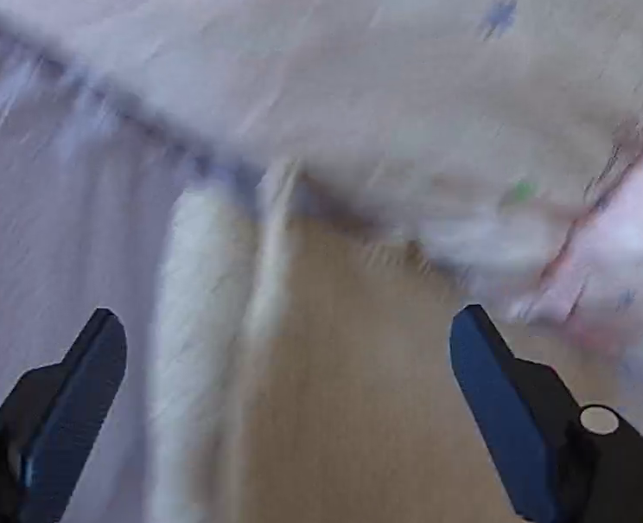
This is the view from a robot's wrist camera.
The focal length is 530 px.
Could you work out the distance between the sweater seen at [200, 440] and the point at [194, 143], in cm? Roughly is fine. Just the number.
11
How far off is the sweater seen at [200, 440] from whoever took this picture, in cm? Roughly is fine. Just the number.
15
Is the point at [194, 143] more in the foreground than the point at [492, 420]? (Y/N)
N
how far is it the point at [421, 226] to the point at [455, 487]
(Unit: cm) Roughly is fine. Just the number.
13
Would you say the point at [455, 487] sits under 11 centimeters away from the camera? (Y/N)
N
